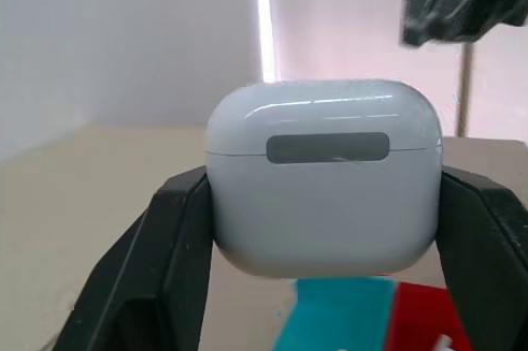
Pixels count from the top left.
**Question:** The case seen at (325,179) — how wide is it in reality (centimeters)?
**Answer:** Edge to edge, the case seen at (325,179) spans 4.8 cm.

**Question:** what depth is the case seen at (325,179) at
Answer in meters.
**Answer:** The case seen at (325,179) has a depth from the camera of 0.087 m.

